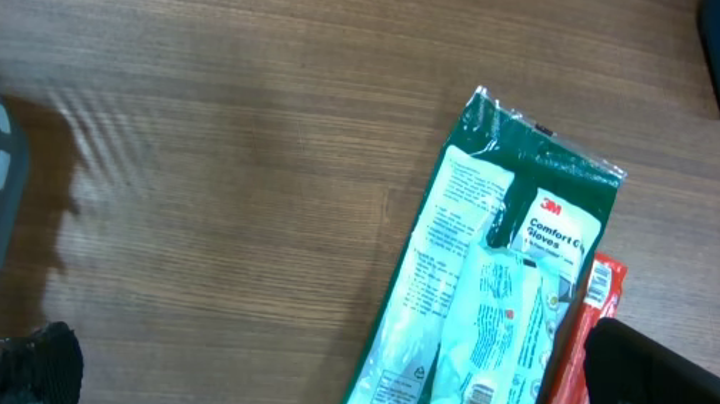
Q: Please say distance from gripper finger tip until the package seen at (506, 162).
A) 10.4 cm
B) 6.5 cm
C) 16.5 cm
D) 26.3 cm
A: D
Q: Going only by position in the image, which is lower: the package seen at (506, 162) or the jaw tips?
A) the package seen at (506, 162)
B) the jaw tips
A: B
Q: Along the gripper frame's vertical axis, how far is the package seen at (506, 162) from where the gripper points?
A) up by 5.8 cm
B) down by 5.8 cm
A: B
